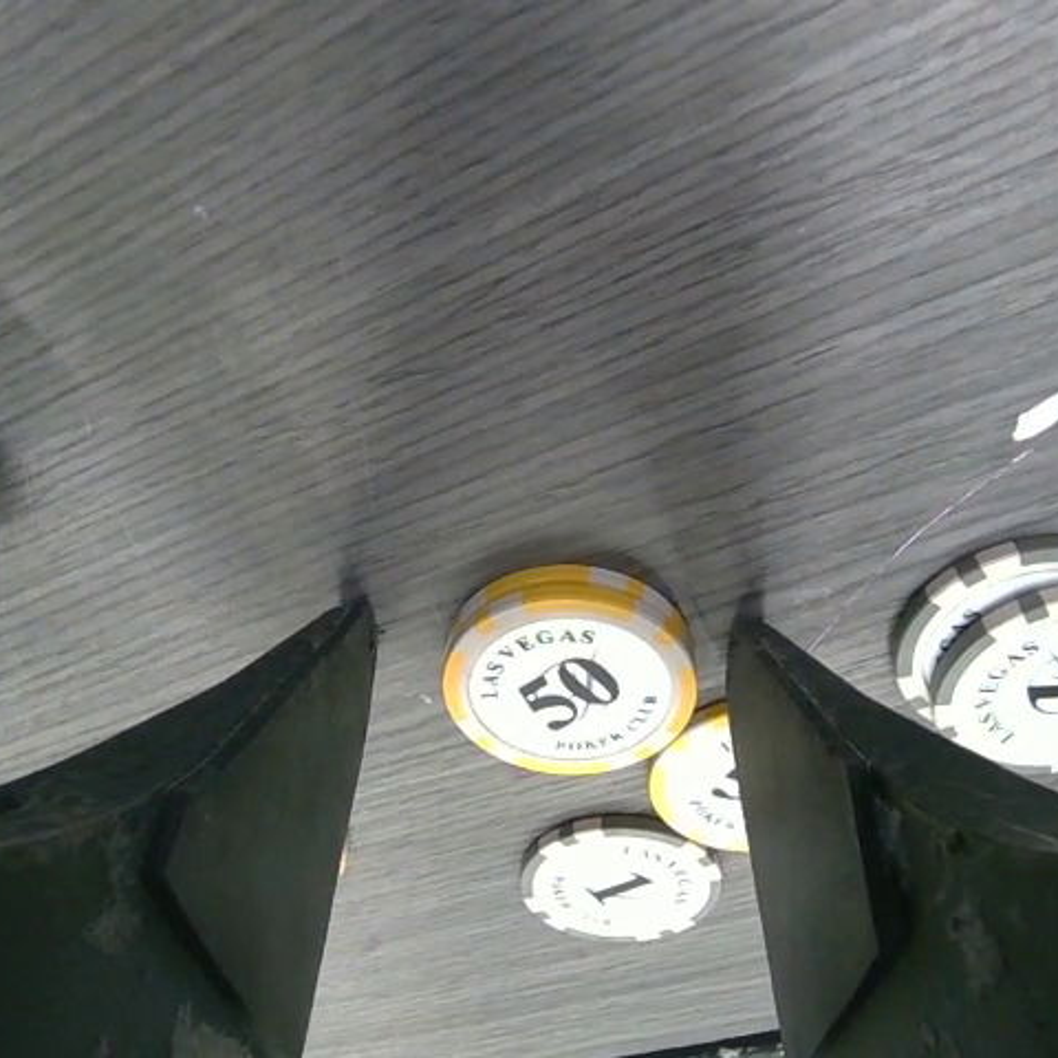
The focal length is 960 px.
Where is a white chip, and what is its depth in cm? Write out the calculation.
Position in the image: (618, 882)
Edge pixels: (523, 878), (719, 878)
Size in pixels = 719 - 523 = 196 px
Actual size ≈ 3.8 cm
Depth = focal length × actual size / size in pixels = 960 × 3.8 / 196 = 18.6 cm
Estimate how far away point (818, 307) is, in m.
0.117
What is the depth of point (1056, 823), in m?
0.071
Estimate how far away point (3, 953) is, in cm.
5.3
